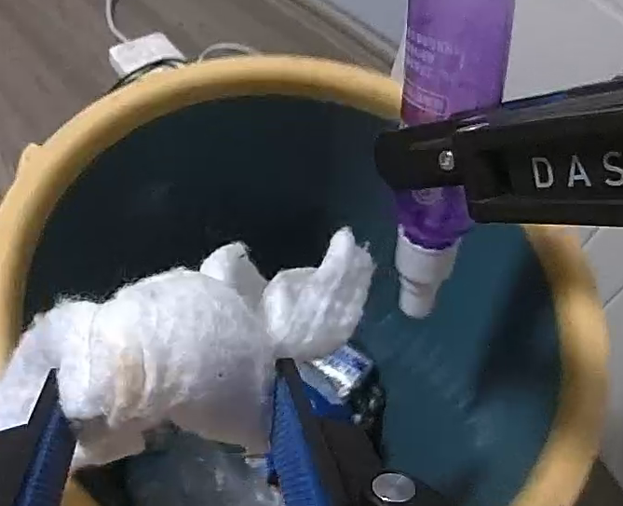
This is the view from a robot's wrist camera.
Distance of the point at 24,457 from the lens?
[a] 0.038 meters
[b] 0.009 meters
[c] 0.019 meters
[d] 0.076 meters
[d]
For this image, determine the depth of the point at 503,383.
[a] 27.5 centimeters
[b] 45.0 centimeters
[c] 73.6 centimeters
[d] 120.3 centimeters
[a]
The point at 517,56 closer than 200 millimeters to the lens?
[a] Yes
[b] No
[b]
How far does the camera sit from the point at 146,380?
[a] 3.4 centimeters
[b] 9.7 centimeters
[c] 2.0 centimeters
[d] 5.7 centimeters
[b]
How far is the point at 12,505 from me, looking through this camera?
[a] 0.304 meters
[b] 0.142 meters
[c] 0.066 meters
[c]
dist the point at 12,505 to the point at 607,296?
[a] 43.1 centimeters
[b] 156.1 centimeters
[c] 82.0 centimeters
[a]
